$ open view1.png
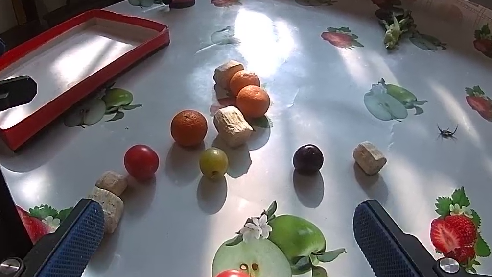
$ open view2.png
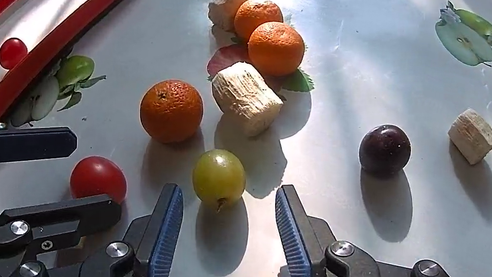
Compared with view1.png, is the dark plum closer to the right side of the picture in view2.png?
yes
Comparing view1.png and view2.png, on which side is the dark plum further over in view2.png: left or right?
right
